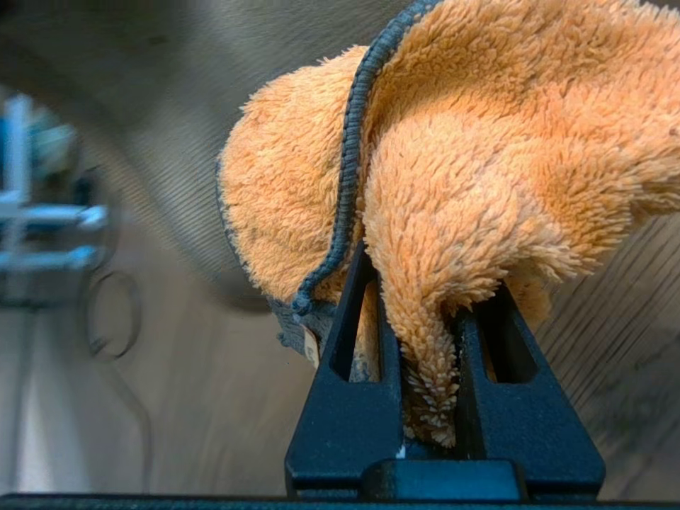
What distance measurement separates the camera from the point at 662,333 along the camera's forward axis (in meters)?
0.216

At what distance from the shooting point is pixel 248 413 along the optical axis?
554 millimetres

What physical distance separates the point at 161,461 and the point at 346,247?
816 mm

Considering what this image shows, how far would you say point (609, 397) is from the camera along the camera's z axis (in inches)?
9.30

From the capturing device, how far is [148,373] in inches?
33.10

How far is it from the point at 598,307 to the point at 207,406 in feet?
1.807

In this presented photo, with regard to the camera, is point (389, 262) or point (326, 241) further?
point (326, 241)

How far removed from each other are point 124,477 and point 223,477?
1.462ft

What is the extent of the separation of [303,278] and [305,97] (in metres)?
0.046

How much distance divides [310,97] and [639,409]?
0.232 m

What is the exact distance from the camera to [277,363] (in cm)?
50.6

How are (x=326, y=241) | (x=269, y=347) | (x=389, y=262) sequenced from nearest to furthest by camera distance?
(x=389, y=262) < (x=326, y=241) < (x=269, y=347)

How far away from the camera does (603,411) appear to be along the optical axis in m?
0.239

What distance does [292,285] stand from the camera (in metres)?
0.126

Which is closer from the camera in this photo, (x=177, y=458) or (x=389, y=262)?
(x=389, y=262)

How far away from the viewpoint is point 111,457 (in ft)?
3.265

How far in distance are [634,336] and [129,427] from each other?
3.038 ft

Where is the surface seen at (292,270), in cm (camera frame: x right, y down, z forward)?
(-1.3, 0.4, 12.5)

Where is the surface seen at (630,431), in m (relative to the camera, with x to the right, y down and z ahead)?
(0.154, 0.094, 0.228)

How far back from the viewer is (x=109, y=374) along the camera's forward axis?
103.5 centimetres

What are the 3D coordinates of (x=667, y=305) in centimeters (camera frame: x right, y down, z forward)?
(16.5, 2.6, 21.5)

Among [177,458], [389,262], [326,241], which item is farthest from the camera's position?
[177,458]
